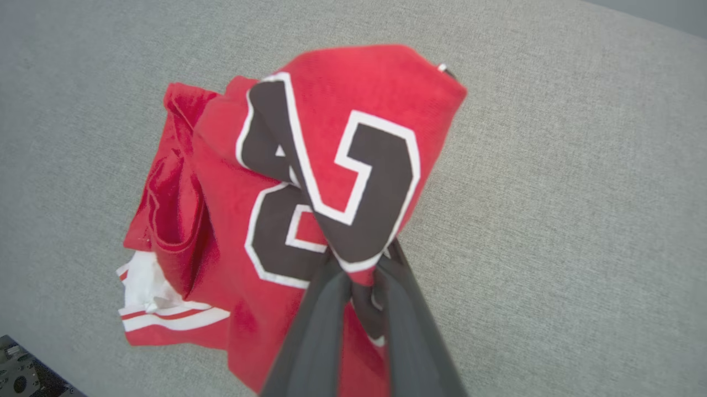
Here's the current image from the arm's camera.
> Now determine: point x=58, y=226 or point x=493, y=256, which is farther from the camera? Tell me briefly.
Depth comparison of point x=58, y=226 and point x=493, y=256: the farther is point x=58, y=226.
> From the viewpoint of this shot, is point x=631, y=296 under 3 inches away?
Nope
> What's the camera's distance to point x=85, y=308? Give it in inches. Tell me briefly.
In this image, the depth of point x=85, y=308 is roughly 7.9 inches.
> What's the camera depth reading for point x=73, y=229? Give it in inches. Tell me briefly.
The estimated depth of point x=73, y=229 from the camera is 8.3 inches.
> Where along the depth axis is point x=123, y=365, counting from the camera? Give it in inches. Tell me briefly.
The depth of point x=123, y=365 is 7.5 inches.
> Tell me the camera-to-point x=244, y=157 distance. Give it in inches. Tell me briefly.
Along the camera's viewing axis, point x=244, y=157 is 3.4 inches out.
